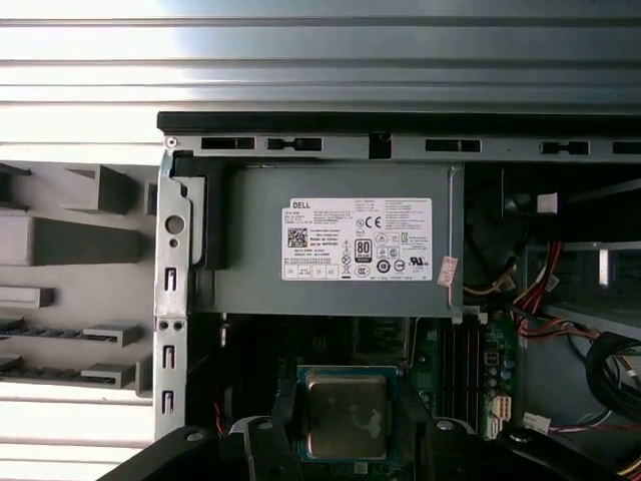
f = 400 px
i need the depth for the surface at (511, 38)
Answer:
361 millimeters
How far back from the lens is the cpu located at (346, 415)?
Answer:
147 millimeters
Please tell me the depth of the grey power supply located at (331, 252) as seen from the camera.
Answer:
206 millimeters
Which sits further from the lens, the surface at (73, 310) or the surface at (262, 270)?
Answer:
The surface at (73, 310)
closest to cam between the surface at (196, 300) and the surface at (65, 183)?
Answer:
The surface at (196, 300)
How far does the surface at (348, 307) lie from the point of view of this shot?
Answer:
205 millimeters
